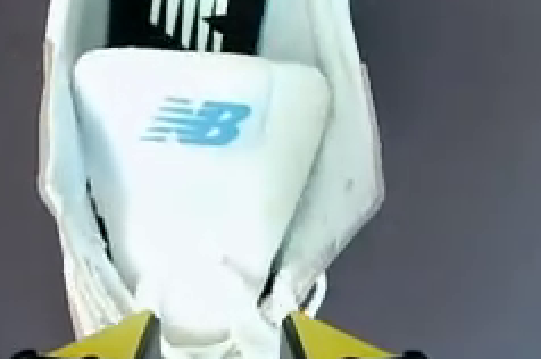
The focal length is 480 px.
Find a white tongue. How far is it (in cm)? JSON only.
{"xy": [203, 142], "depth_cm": 12.7}
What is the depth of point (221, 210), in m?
0.136
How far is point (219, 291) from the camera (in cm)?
14.7
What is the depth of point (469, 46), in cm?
22.8
